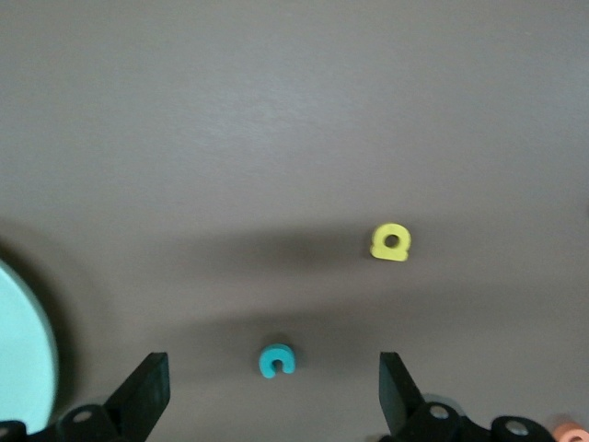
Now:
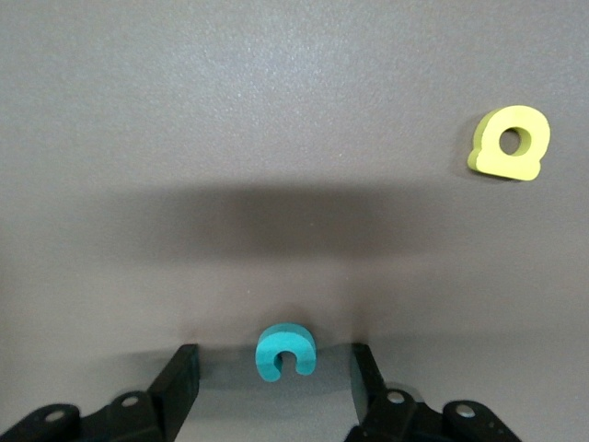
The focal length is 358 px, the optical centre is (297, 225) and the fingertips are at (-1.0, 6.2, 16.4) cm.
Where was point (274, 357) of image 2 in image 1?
[270, 363]
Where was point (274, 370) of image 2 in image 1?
[270, 371]
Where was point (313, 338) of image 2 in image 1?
[293, 353]
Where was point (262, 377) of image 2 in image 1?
[263, 374]
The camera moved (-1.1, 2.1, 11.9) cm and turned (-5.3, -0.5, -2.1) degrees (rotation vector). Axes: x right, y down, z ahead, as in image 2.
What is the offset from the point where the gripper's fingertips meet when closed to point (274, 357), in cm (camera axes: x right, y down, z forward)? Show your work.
Match in image 1: (270, 363)
Lens distortion: small
Without the rotation = (270, 363) rotated by (5.3, 0.5, 2.1) degrees = (270, 325)
Shift in y = 325 - 357 = -32 px
Pixels from centre = 325 - 225 = 100 px
Depth = (focal length * move down - pixels from centre * move ahead) / shift = (358 * 2.1 - 100 * 11.9) / (-32) = (751.8 - 1190) / (-32) = -438.2 / (-32) = 13.7 cm
Right of the camera = (x - centre x) * depth / focal length = (274 - 297) * 13.7 / 358 = -0.9 cm
Down from the camera = (y - centre y) * depth / focal length = (357 - 225) * 13.7 / 358 = 5.1 cm
Offset = (right, down, depth) - fingertips = (-0.9, 5.1, 13.7) - (-1.0, 6.2, 16.4) = (0.1, -1.1, -2.7) cm
Between the fingers? maybe
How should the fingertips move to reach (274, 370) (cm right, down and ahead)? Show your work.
Match in image 1: (270, 371)
Lens distortion: small
Without the rotation = (270, 371) rotated by (5.3, 0.5, 2.1) degrees = (269, 333)
Shift in y = 333 - 370 = -37 px
Pixels from centre = 333 - 225 = 108 px
Depth = (focal length * move down - pixels from centre * move ahead) / shift = (358 * 2.1 - 108 * 11.9) / (-37) = (751.8 - 1285.2) / (-37) = -533.4 / (-37) = 14.4 cm
Right of the camera = (x - centre x) * depth / focal length = (274 - 297) * 14.4 / 358 = -0.9 cm
Down from the camera = (y - centre y) * depth / focal length = (370 - 225) * 14.4 / 358 = 5.8 cm
Offset = (right, down, depth) - fingertips = (-0.9, 5.8, 14.4) - (-1.0, 6.2, 16.4) = (0.1, -0.4, -2.0) cm
Between the fingers? yes
